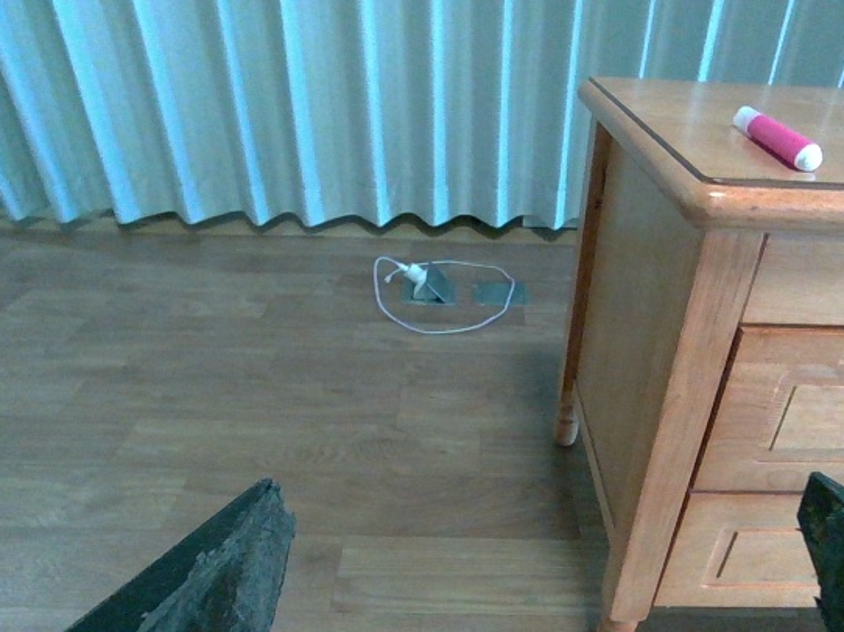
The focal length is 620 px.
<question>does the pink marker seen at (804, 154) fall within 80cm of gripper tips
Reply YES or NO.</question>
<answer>YES.</answer>
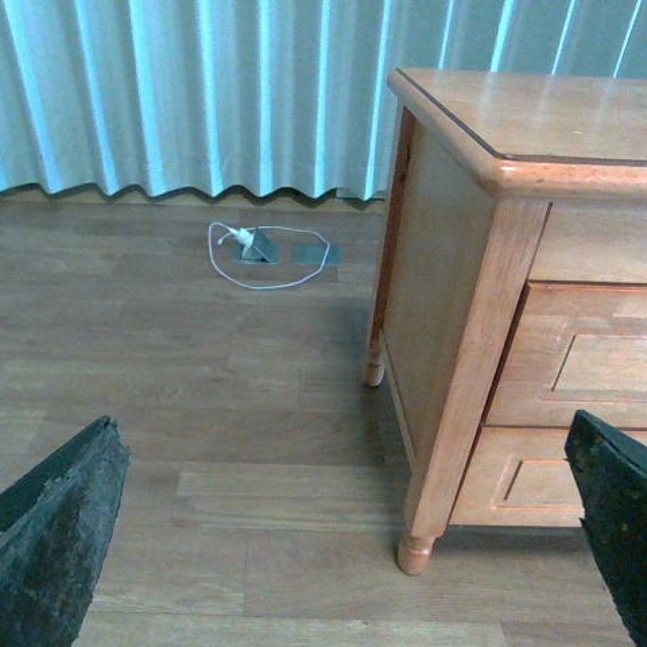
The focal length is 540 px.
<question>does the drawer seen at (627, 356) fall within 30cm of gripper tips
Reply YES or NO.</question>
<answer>NO.</answer>
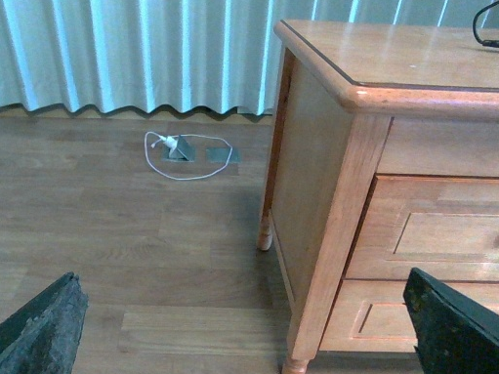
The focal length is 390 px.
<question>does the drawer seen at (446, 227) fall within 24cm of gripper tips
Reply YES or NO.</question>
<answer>NO.</answer>
